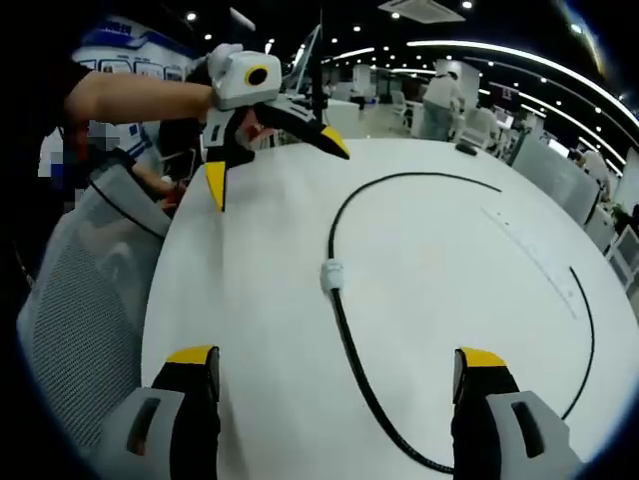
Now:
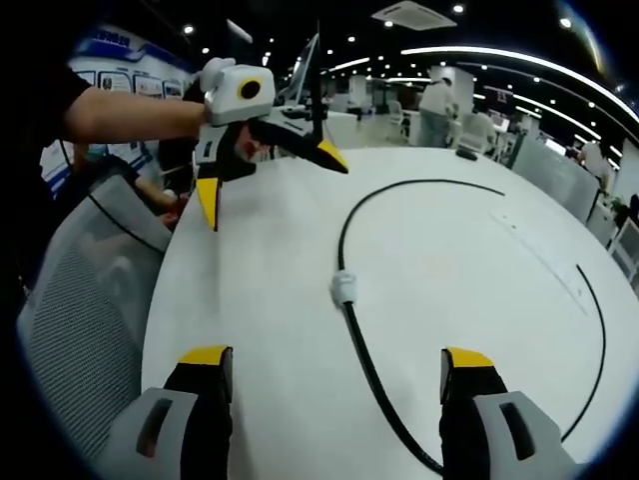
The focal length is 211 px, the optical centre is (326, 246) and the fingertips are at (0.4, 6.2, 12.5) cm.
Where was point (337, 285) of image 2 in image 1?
[325, 273]
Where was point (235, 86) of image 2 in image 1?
[242, 72]
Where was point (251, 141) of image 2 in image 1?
[255, 126]
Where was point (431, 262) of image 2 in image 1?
[421, 255]
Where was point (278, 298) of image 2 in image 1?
[272, 284]
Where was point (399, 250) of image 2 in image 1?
[390, 241]
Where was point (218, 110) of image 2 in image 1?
[225, 95]
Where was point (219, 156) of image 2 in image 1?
[226, 140]
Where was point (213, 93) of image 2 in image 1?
[220, 78]
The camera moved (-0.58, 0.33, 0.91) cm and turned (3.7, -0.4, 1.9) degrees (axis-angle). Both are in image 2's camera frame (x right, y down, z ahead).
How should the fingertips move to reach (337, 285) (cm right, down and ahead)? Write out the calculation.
In image 1: (325, 273)
Lens distortion: small
Without the rotation = (325, 273) rotated by (-3.7, 0.4, -1.9) degrees = (328, 287)
Parallax in x = 328 - 337 = -9 px, too small to triangulate
Depth by eye ≈ 20.2 cm
Right of the camera = (x - centre x) * depth / focal length = (337 - 326) * 20.2 / 211 = 1.1 cm
Down from the camera = (y - centre y) * depth / focal length = (285 - 246) * 20.2 / 211 = 3.7 cm
Offset = (right, down, depth) - fingertips = (1.1, 3.7, 20.2) - (0.4, 6.2, 12.5) = (0.7, -2.5, 7.7) cm
If I closed now, would that point be between the fingertips? no
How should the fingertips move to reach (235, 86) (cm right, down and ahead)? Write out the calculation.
In image 1: (242, 72)
Lens distortion: too large to triangulate
Depth by eye ≈ 15.6 cm
Right of the camera ≈ -9.4 cm
Down from the camera ≈ -16.5 cm
Offset = (right, down, depth) - fingertips = (-9.4, -16.5, 15.6) - (0.4, 6.2, 12.5) = (-9.8, -22.7, 3.1) cm
If I closed now, would that point be between the fingertips? no
